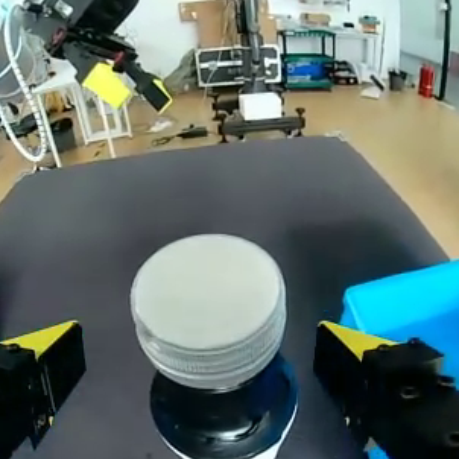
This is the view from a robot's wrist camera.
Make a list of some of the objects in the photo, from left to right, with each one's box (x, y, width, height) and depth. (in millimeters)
1. cardboard box: [301, 12, 30, 14]; 3501 mm
2. red fire extinguisher: [418, 64, 17, 33]; 3195 mm

